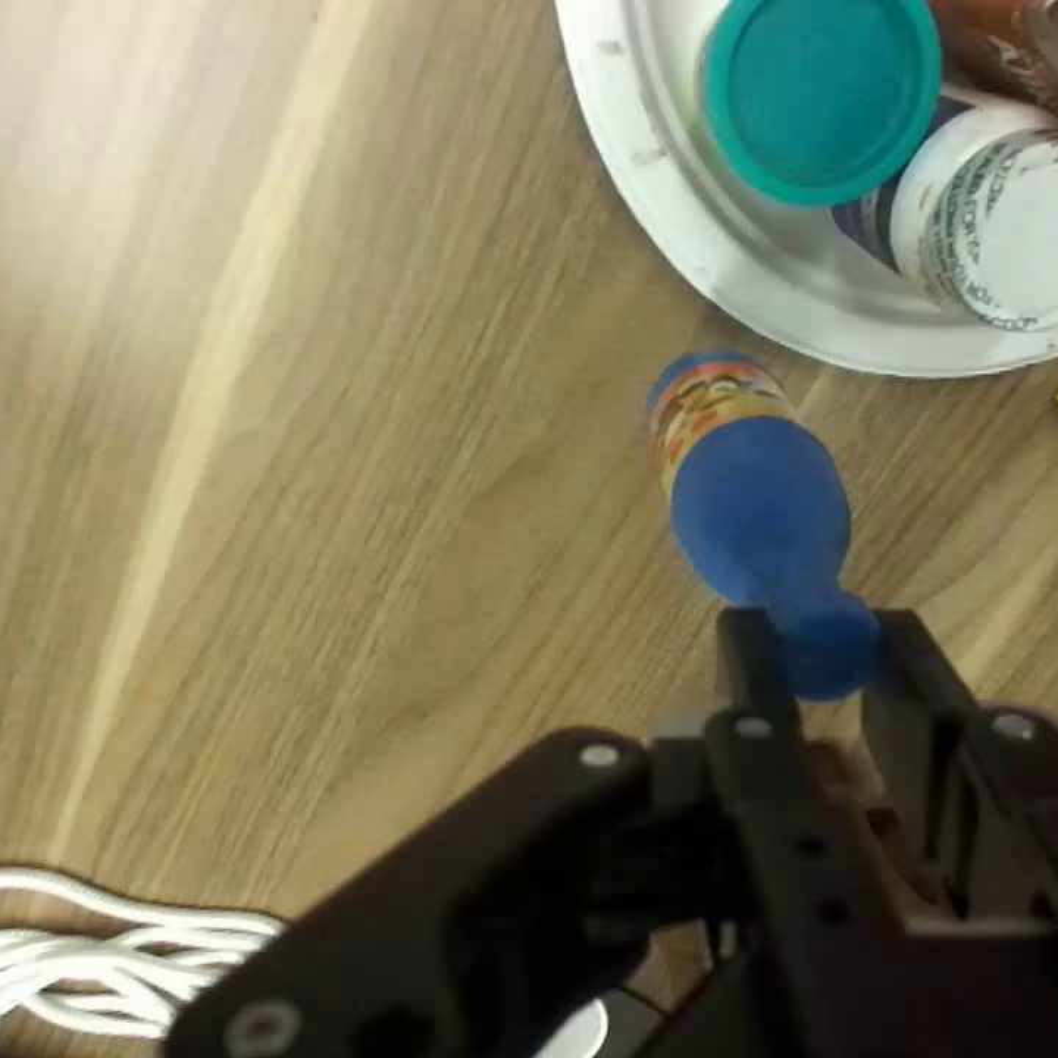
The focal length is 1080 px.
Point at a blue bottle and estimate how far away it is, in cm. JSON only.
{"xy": [763, 507], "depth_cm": 19.1}
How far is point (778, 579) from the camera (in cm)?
17.8
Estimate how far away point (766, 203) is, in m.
0.28
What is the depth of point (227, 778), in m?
0.37
